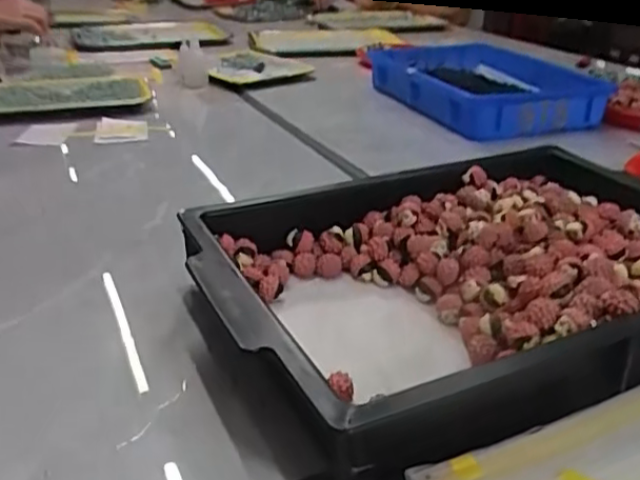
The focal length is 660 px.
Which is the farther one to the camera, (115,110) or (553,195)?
(115,110)

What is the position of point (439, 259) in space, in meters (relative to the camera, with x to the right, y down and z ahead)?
(0.092, 0.015, 0.508)

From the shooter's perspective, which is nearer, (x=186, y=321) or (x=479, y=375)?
(x=479, y=375)

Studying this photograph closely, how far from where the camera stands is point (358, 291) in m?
0.517

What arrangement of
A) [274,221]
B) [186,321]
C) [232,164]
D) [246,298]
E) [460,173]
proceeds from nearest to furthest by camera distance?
[246,298] < [186,321] < [274,221] < [460,173] < [232,164]

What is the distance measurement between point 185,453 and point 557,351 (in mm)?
210

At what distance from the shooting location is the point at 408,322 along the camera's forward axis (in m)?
0.475

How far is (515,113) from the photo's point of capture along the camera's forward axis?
0.897 meters

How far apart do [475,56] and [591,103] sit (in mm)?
371

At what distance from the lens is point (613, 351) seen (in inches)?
14.56

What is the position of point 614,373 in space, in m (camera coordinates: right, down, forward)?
(0.169, 0.077, 0.380)

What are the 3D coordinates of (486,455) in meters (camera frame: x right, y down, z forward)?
(0.087, 0.112, 0.344)

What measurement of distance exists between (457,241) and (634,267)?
0.128 metres

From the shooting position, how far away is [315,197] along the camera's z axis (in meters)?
0.537

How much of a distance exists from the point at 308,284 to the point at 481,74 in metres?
0.759

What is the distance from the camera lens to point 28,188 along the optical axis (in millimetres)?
885

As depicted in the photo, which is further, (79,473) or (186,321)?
(186,321)

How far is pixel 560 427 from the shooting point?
0.365 meters

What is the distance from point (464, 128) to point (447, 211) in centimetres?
37.2

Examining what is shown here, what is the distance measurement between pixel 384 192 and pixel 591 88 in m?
0.495

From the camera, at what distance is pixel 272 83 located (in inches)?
48.28

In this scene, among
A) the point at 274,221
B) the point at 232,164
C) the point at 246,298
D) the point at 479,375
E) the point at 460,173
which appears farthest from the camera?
the point at 232,164

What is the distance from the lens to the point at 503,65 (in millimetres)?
1176
